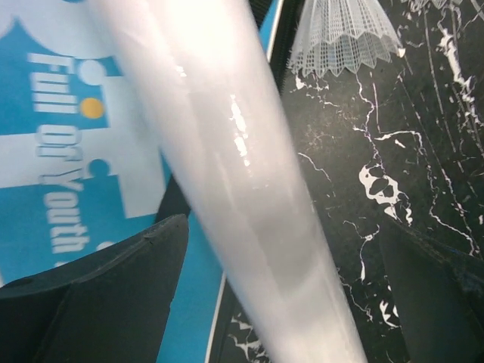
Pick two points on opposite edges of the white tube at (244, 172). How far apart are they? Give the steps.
Actual span ≈ 5.8 cm
Opposite edges: (189, 200), (293, 148)
Apparent span = √((293 − 189)² + (200 − 148)²) = 116 px
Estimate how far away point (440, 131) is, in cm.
25.3
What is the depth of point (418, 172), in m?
0.259
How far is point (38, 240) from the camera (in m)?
0.188
